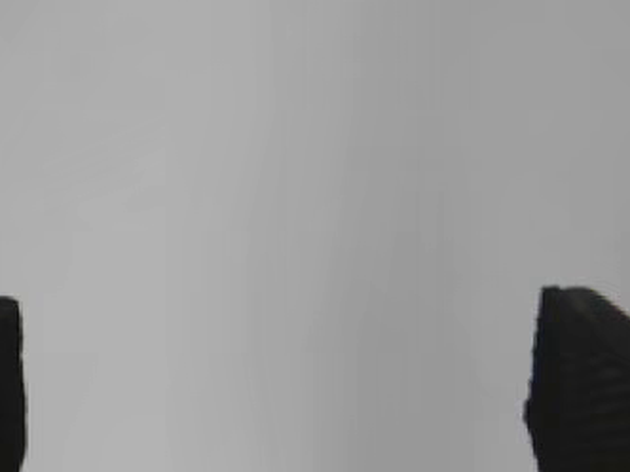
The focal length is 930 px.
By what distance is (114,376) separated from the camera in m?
0.407

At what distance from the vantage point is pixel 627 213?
0.434m

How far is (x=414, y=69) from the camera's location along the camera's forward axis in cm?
44.2

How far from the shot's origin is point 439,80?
441 mm

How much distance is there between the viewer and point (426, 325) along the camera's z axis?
419mm

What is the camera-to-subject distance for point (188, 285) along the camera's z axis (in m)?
0.416

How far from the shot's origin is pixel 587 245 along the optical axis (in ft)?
1.412

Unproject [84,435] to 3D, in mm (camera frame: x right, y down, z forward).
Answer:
(-98, 84, 403)

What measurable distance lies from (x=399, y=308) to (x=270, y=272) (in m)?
0.060

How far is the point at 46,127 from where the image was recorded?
42.5 cm

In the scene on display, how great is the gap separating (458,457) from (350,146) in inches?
5.71

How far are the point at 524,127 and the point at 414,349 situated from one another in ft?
0.384

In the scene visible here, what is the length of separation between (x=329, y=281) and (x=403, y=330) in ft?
0.129

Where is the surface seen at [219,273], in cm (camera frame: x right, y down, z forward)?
(-4.3, 1.7, 41.8)

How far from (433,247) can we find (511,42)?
0.109m

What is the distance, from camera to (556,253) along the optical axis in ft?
1.407

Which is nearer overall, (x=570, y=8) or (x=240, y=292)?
(x=240, y=292)

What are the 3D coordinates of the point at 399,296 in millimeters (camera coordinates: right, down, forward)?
(38, 27, 421)

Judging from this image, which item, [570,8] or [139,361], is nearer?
[139,361]

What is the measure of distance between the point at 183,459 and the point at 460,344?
13.0cm
